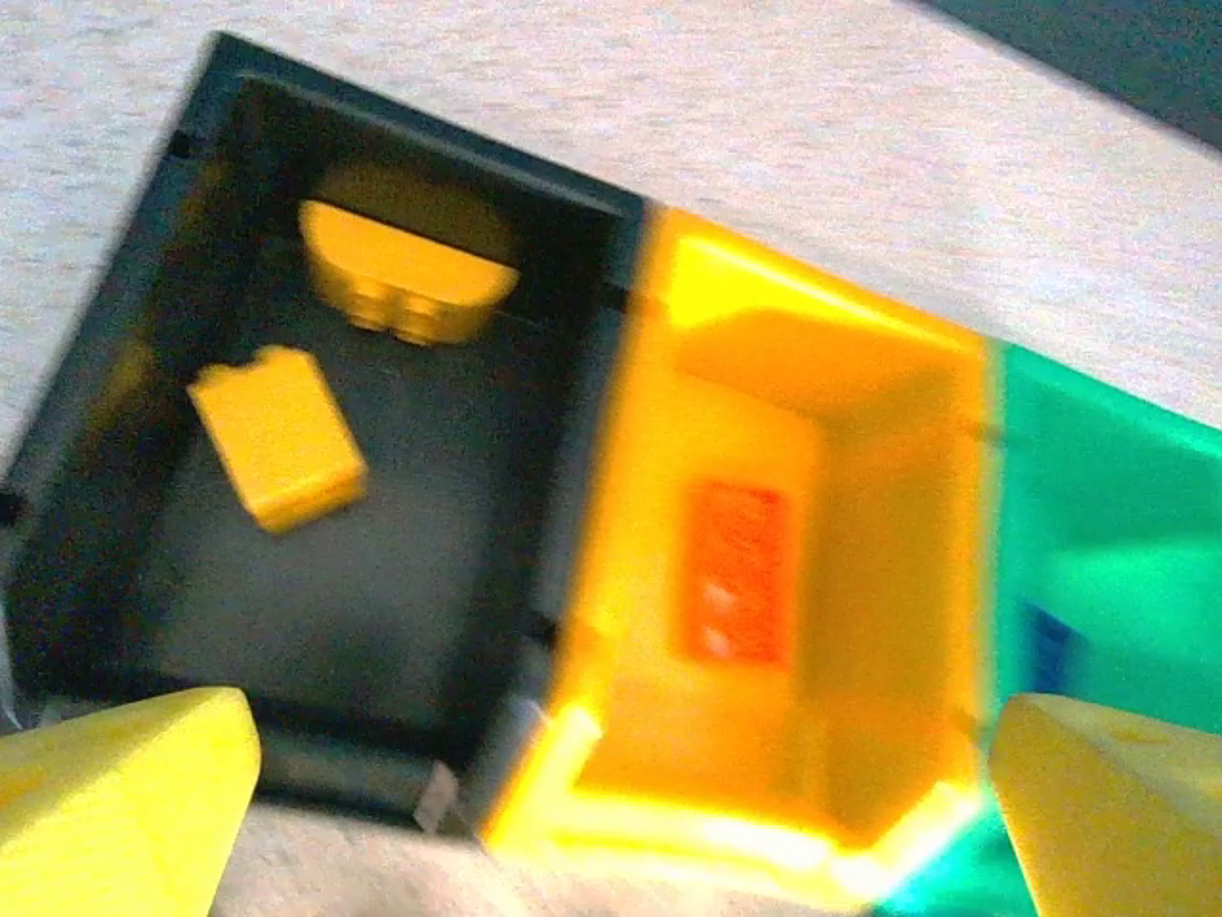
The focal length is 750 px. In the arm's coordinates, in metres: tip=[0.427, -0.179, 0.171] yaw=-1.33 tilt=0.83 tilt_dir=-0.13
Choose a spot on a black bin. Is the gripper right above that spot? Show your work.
Black bin: pixel (411, 612)
Where the gripper would land: (444, 695)
Offset right in the image ≈ -0.012 m
Offset up in the image ≈ 0.025 m
Image right, in the arm's axes = (cos(yaw), sin(yaw)) = (cos(-1.33), sin(-1.33)) = (0.238, -0.971)
Image up, in the arm's axes = (-sin(yaw), cos(yaw)) = (0.971, 0.238)
Move = offset right · image right + offset up · image up = -0.012 · (0.238, -0.971) + 0.025 · (0.971, 0.238) = (0.021, 0.018) m
Goal = tip + move = (0.427, -0.179) + (0.021, 0.018) = (0.448, -0.161) m
Length of the move = √(0.021² + 0.018²) = 0.028 m
Lined up (within 0.02 m)? 0.028 ≥ 0.02, so no
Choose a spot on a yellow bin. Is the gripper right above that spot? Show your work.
Yellow bin: pixel (879, 459)
Where the gripper would land: (444, 695)
Offset right in the image ≈ 0.141 m
Offset up in the image ≈ 0.081 m
Image right, in the arm's axes = (cos(yaw), sin(yaw)) = (cos(-1.33), sin(-1.33)) = (0.238, -0.971)
Image up, in the arm's axes = (-sin(yaw), cos(yaw)) = (0.971, 0.238)
Move = offset right · image right + offset up · image up = 0.141 · (0.238, -0.971) + 0.081 · (0.971, 0.238) = (0.112, -0.118) m
Goal = tip + move = (0.427, -0.179) + (0.112, -0.118) = (0.539, -0.297) m
Length of the move = √(0.112² + (-0.118)²) = 0.163 m
Lined up (within 0.02 m)? 0.163 ≥ 0.02, so no
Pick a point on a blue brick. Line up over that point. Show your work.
Blue brick: pixel (1041, 640)
Where the gripper would land: (444, 695)
Offset right in the image ≈ 0.222 m
Offset up in the image ≈ 0.020 m
Image right, in the arm's axes = (cos(yaw), sin(yaw)) = (cos(-1.33), sin(-1.33)) = (0.238, -0.971)
Image up, in the arm's axes = (-sin(yaw), cos(yaw)) = (0.971, 0.238)
Move = offset right · image right + offset up · image up = 0.222 · (0.238, -0.971) + 0.020 · (0.971, 0.238) = (0.072, -0.211) m
Goal = tip + move = (0.427, -0.179) + (0.072, -0.211) = (0.499, -0.390) m
Length of the move = √(0.072² + (-0.211)²) = 0.223 m
Lined up to begin with (within 0.02 m)? 0.223 ≥ 0.02, so no
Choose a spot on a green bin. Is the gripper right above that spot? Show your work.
Green bin: pixel (1127, 537)
Where the gripper would land: (444, 695)
Offset right in the image ≈ 0.262 m
Offset up in the image ≈ 0.060 m
Image right, in the arm's axes = (cos(yaw), sin(yaw)) = (cos(-1.33), sin(-1.33)) = (0.238, -0.971)
Image up, in the arm's axes = (-sin(yaw), cos(yaw)) = (0.971, 0.238)
Move = offset right · image right + offset up · image up = 0.262 · (0.238, -0.971) + 0.060 · (0.971, 0.238) = (0.121, -0.240) m
Goal = tip + move = (0.427, -0.179) + (0.121, -0.240) = (0.548, -0.419) m
Length of the move = √(0.121² + (-0.240)²) = 0.269 m
Lined up (within 0.02 m)? 0.269 ≥ 0.02, so no
